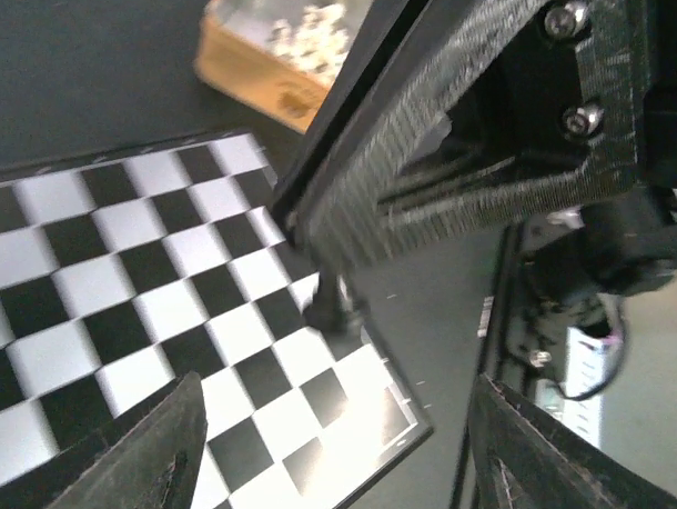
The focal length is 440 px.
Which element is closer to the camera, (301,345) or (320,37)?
(301,345)

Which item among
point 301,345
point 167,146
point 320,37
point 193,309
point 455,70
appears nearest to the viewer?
point 455,70

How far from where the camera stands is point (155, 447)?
0.072 m

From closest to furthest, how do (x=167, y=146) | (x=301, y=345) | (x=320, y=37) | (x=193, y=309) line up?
(x=193, y=309) < (x=301, y=345) < (x=167, y=146) < (x=320, y=37)

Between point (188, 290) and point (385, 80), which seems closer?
point (385, 80)

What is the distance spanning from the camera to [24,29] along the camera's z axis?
323mm

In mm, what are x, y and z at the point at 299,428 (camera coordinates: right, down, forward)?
(-24, 107, 267)

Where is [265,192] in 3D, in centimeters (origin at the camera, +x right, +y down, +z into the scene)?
(-5.5, -4.7, 33.1)

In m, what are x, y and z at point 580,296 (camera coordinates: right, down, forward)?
(0.217, 0.037, 0.387)

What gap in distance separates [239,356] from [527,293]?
0.286 meters

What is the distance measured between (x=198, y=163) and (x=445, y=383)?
0.830 ft

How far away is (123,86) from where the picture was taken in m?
0.338

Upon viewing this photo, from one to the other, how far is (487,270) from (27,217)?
37.0cm

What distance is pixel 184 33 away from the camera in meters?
0.389

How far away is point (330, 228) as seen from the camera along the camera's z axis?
3.22 inches

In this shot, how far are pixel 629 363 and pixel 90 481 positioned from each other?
529 mm

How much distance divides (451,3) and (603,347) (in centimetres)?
46.6

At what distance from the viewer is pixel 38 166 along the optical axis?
269mm

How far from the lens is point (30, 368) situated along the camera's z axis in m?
0.222

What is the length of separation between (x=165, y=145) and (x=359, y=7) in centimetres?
28.8

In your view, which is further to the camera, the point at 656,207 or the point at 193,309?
the point at 656,207

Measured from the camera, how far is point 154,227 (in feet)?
0.929

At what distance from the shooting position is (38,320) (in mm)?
233
